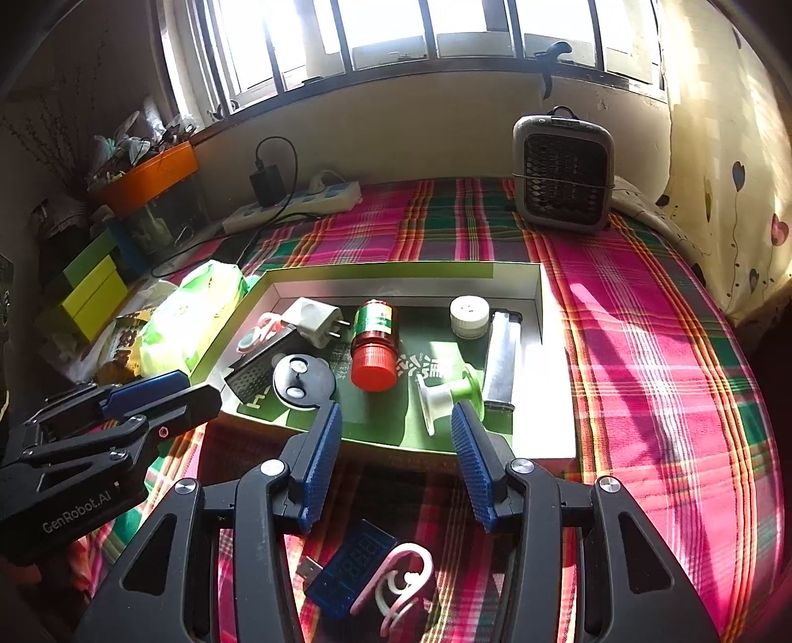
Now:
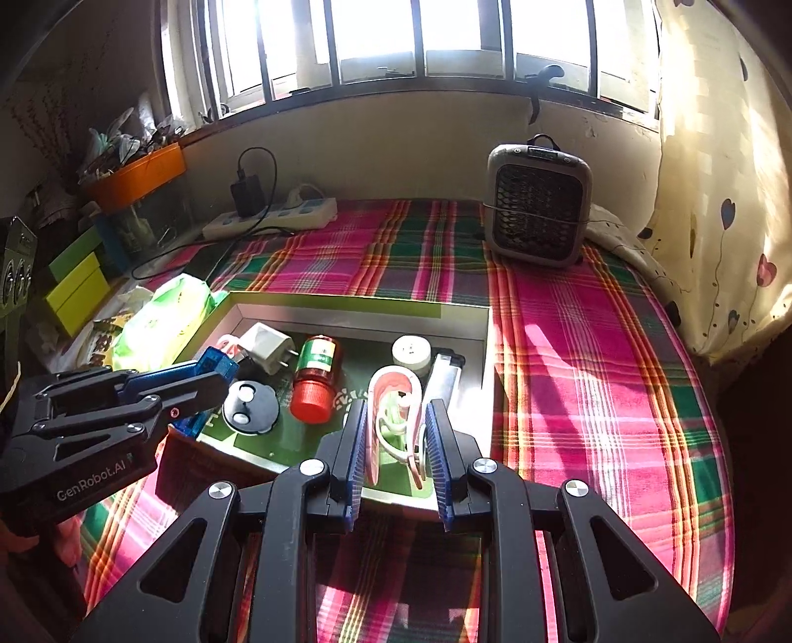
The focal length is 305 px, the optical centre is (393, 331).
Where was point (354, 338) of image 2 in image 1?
[405, 306]
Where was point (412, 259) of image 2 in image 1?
[448, 231]
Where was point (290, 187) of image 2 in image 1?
[311, 174]
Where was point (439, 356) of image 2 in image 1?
[498, 314]
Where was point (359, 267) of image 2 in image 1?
[396, 242]
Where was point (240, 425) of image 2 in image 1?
[295, 399]
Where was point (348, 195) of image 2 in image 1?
[371, 179]
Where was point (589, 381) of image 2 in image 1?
[638, 333]
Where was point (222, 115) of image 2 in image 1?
[232, 110]
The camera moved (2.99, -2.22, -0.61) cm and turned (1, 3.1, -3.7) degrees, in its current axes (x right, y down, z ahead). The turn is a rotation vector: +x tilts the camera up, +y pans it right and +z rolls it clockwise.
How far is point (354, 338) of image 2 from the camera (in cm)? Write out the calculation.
In image 1: (405, 306)
Lens distortion: small
Corrected for the turn = (405, 306) rotated by (-1, -3.1, 3.7) degrees = (390, 312)
Disparity in x = 390 - 354 = 36 px
Pixels from centre = 390 - 393 = -3 px
Depth = (focal length × move right - pixels from centre × move ahead) / disparity = (305 × 2.99 - (-3) × (-0.61)) / 36 = (911.95 - 1.83) / 36 = 910.12 / 36 = 25.3 cm
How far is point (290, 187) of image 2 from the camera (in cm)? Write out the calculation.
In image 1: (311, 174)
Lens distortion: too large to triangulate
Depth by eye ≈ 51.0 cm
